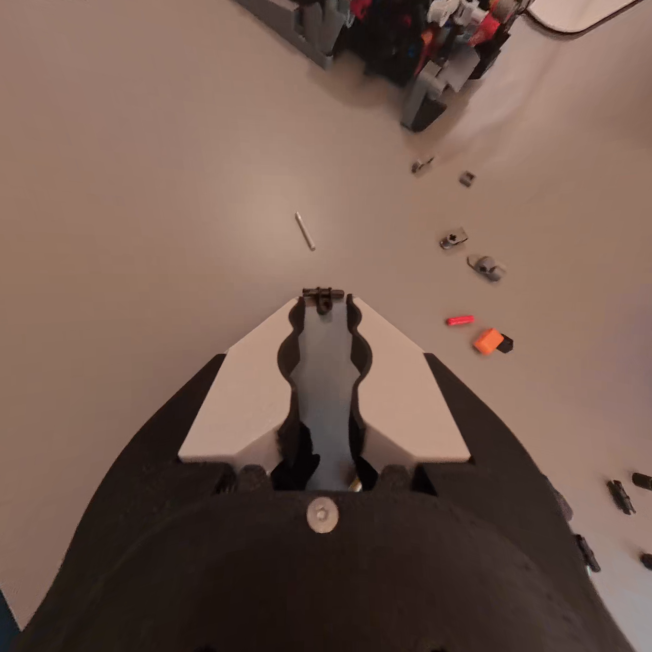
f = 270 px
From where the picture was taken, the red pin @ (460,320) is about 15.8 centimeters away.
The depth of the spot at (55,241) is 15.4 centimeters.
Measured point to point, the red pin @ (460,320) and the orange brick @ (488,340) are 1.8 centimeters apart.
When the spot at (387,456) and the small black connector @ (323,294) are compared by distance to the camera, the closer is the spot at (387,456).
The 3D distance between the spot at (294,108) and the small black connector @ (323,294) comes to 13.1 centimeters.
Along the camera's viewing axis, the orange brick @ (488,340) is 15.4 centimeters out.
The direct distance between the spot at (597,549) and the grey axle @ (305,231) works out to 23.4 centimeters.
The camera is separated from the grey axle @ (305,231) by 16.3 centimeters.
